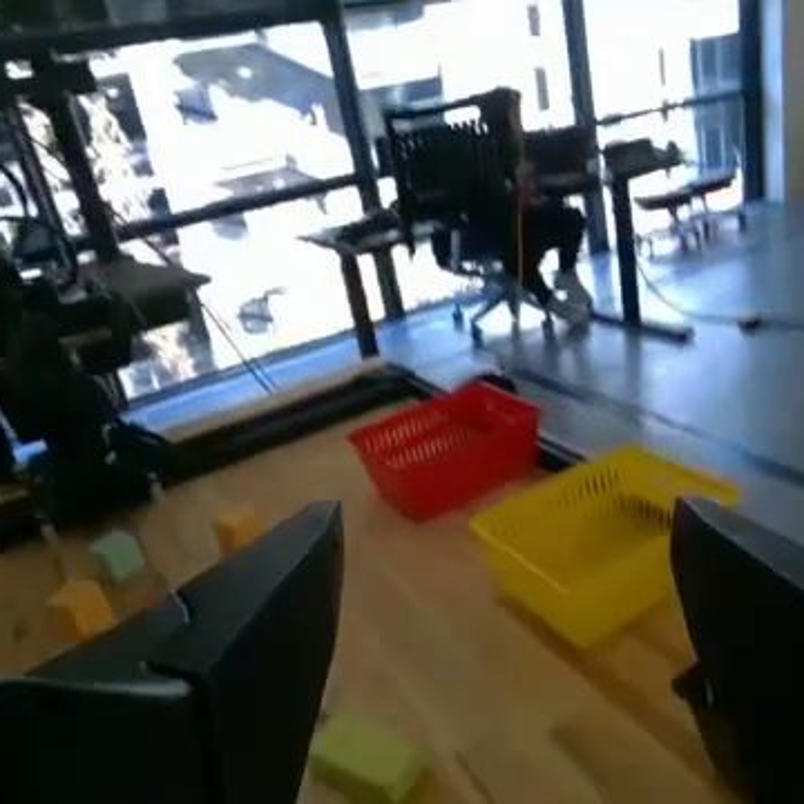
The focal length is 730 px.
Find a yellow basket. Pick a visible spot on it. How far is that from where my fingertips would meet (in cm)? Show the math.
Where the fingertips would meet: at (517, 529), depth ≈ 10.9 cm
Yellow basket: at (575, 537), depth ≈ 54.4 cm
Ahead = object depth - fingertip depth = 54.4 - 10.9 = 43.5 cm
Right of the fingertips ≈ 8.5 cm
Down from the fingertips ≈ 8.0 cm
Straight-line distance = √(ahead² + right² + down²) = √(43.5² + 8.5² + 8.0²) = 45.0 cm
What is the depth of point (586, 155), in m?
3.293
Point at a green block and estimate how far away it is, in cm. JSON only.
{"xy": [367, 760], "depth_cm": 38.1}
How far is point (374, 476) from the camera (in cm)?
67.0
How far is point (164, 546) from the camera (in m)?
0.666
